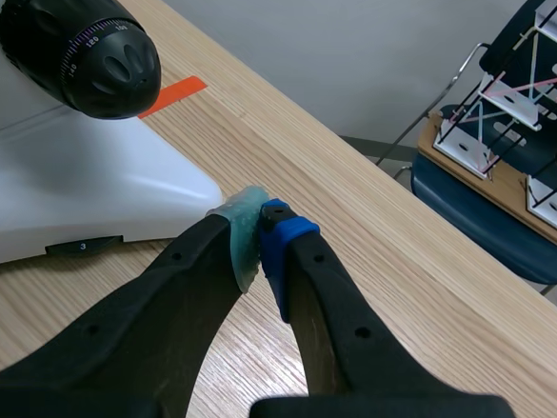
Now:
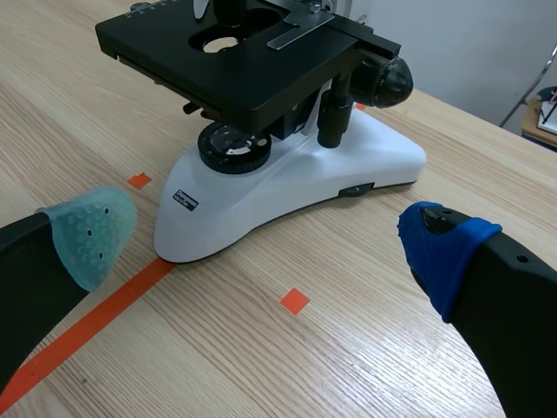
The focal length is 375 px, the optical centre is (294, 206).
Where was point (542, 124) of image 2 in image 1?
[437, 144]
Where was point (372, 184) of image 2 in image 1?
[119, 237]
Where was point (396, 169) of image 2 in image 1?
[162, 217]
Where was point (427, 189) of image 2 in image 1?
hidden
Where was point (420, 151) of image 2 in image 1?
[212, 189]
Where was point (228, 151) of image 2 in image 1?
out of view
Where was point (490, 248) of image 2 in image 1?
on the gripper
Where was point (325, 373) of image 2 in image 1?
out of view
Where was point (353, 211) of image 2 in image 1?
[80, 280]
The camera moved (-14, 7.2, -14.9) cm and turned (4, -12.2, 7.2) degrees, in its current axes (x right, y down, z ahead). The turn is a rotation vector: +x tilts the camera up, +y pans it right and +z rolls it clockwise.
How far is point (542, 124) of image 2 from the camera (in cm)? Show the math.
Match in image 1: (437, 144)
Lens distortion: small
With the camera's turn undone = (437, 144) rotated by (-4, 12.2, -7.2) degrees = (527, 141)
Parallax in y = 141 − 124 = 17 px
Pixels from centre = 141 − 206 = -65 px
Depth = (focal length × move down − pixels from centre × move ahead) ÷ parallax = (375 × 7.2 − (-65) × (-14.9)) ÷ 17 = (2700 − 968.5) ÷ 17 = 1731.5 ÷ 17 = 101.9 cm
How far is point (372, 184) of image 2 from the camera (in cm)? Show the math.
Match in image 1: (119, 237)
Lens distortion: small
With the camera's turn undone = (119, 237) rotated by (-4, 12.2, -7.2) degrees = (214, 276)
Parallax in x = 214 − 372 = -158 px
Pixels from centre = 214 − 294 = -80 px
Depth = (focal length × move right − pixels from centre × move ahead) ÷ parallax = (375 × (-14) − (-80) × (-14.9)) ÷ (-158) = (-5250 − 1192) ÷ (-158) = -6442 ÷ (-158) = 40.8 cm
